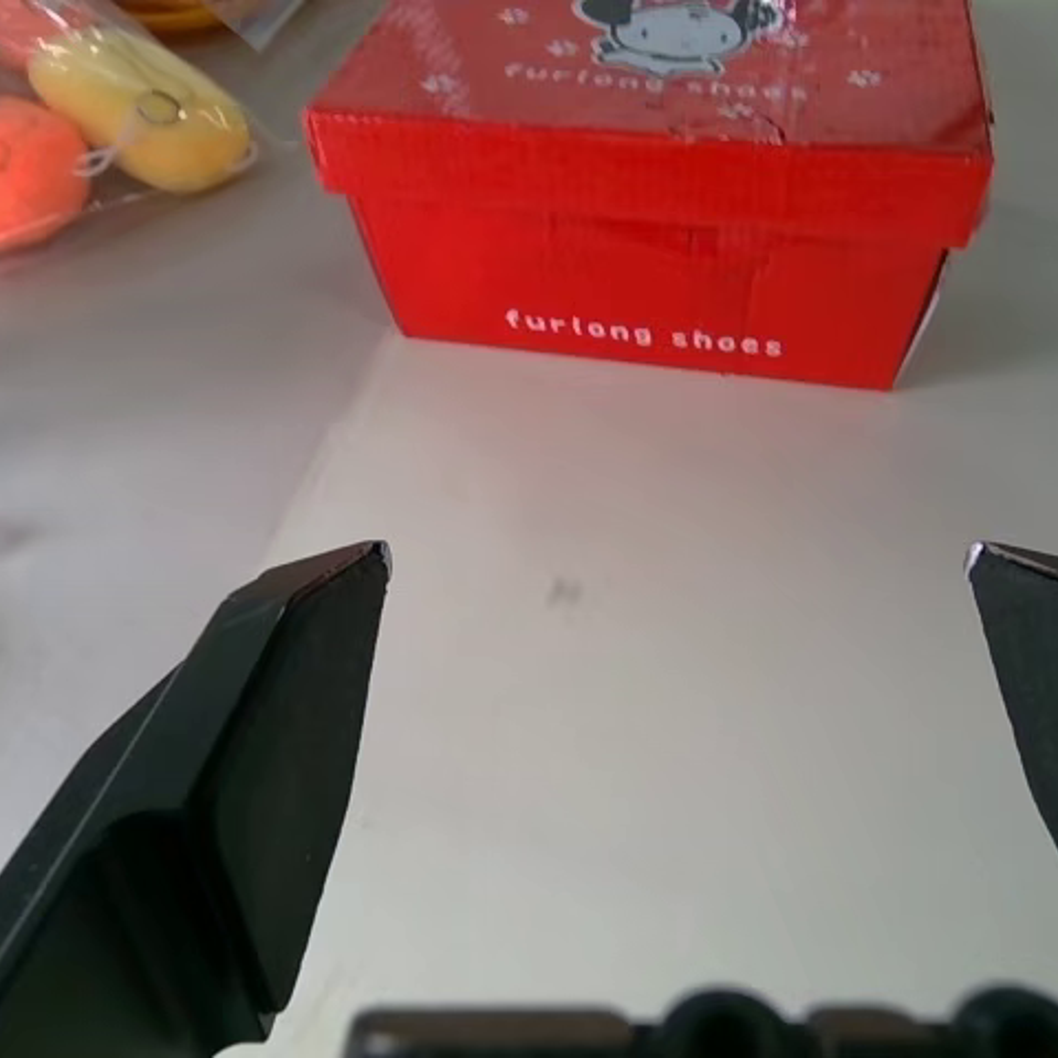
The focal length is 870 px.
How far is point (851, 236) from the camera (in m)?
0.244
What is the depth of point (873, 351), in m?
0.281
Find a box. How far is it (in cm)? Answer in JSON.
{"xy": [710, 186], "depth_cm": 23.8}
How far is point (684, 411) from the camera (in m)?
0.301
